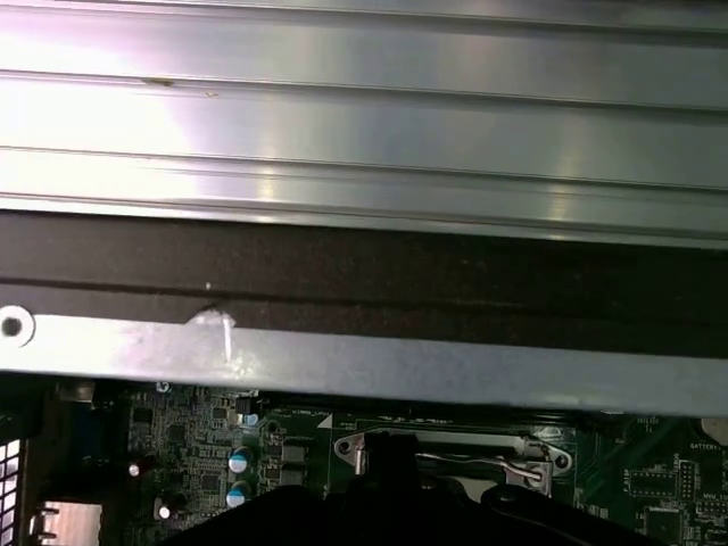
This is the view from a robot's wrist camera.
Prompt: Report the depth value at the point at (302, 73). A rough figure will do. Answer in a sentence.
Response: In camera coordinates, the point at (302, 73) has a depth of 9 inches.

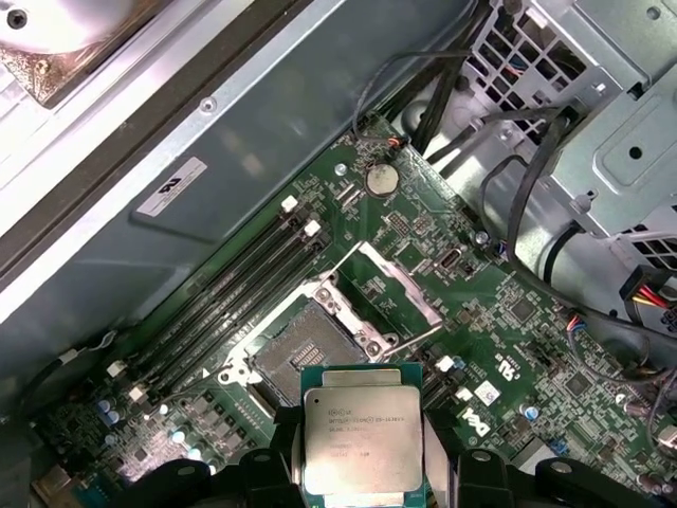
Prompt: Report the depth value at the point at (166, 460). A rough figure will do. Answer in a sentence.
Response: In camera coordinates, the point at (166, 460) has a depth of 11 inches.

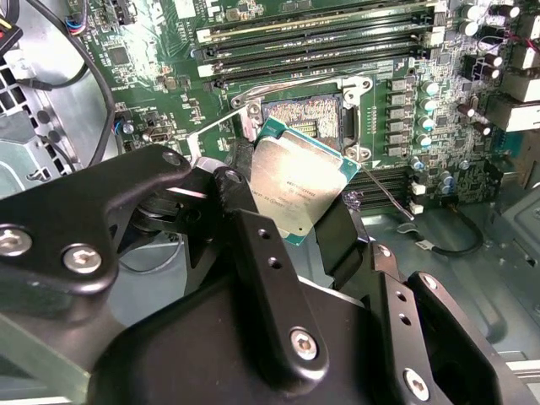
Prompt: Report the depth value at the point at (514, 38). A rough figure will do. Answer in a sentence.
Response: In camera coordinates, the point at (514, 38) has a depth of 8 inches.

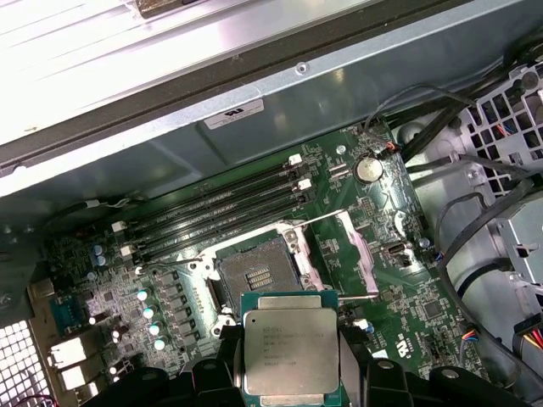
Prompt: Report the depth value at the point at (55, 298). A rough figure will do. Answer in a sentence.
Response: In camera coordinates, the point at (55, 298) has a depth of 11 inches.

